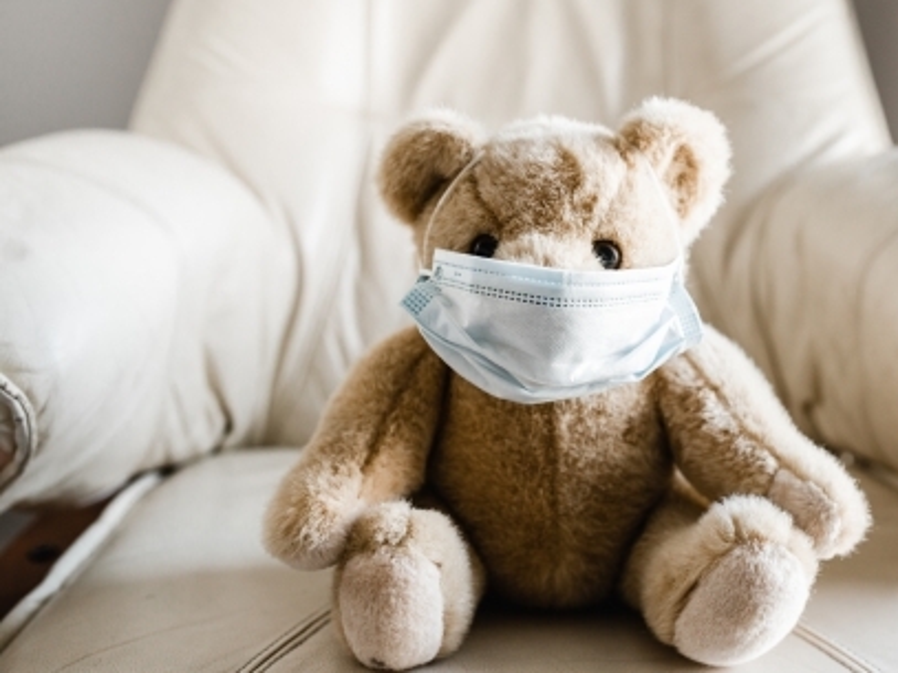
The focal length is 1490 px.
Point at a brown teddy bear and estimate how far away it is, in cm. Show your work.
Location: (561, 409)
Opposite edges: (530, 122), (583, 603)
Apparent size = sqrt((583 - 530)**2 + (603 - 122)**2) = 484 px
True size ~ 26.3 cm
Depth = focal length * true size / apparent size = 1490 * 26.3 / 484 = 81.0 cm
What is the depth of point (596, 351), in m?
0.768
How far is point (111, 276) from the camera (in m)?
0.920
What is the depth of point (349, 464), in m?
0.805
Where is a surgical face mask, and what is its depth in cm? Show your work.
Location: (550, 323)
Opposite edges: (404, 307), (700, 329)
Apparent size = sqrt((700 - 404)**2 + (329 - 307)**2) = 297 px
True size ~ 15.4 cm
Depth = focal length * true size / apparent size = 1490 * 15.4 / 297 = 77.3 cm
